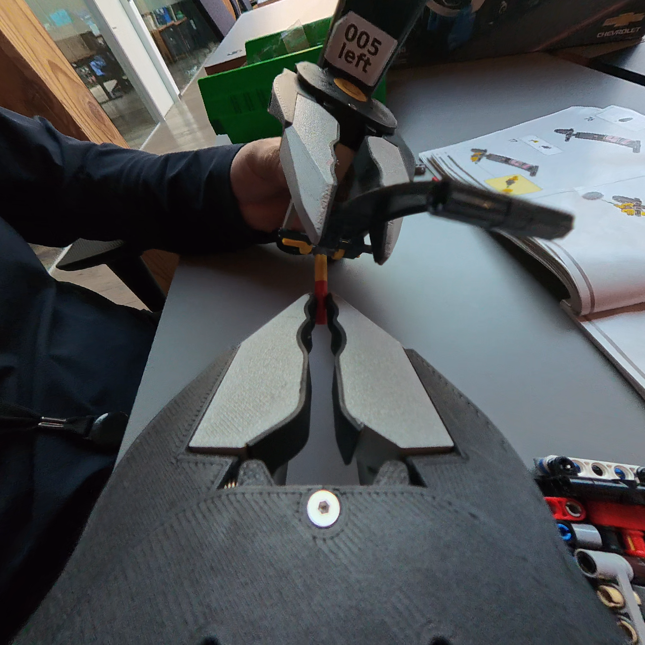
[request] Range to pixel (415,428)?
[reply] Approximately 6.9 cm.
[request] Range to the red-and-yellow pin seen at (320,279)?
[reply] Approximately 14.6 cm.
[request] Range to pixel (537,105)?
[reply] Approximately 34.5 cm.
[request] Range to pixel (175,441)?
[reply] Approximately 6.5 cm.
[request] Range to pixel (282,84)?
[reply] Approximately 15.0 cm.
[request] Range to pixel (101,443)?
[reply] Approximately 23.5 cm.
